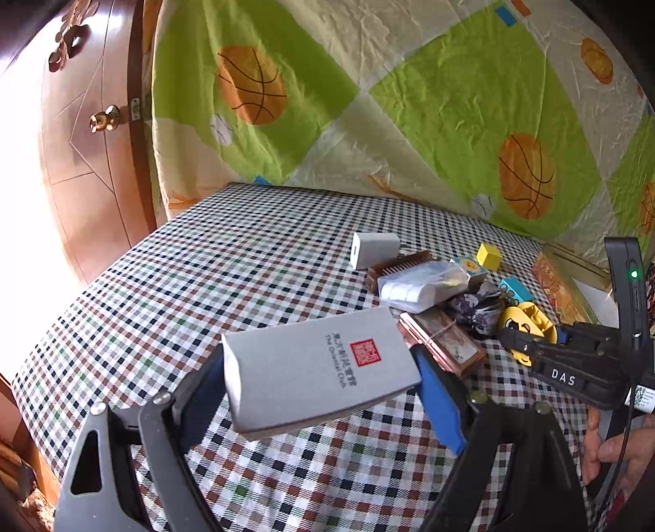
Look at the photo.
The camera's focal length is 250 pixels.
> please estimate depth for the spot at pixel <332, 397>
around 0.083 metres
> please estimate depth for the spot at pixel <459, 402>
around 0.068 metres
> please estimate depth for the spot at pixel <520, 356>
around 0.167 metres
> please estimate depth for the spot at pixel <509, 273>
around 0.287 metres
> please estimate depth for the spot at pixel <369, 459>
around 0.118 metres
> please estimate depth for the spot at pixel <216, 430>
around 0.125 metres
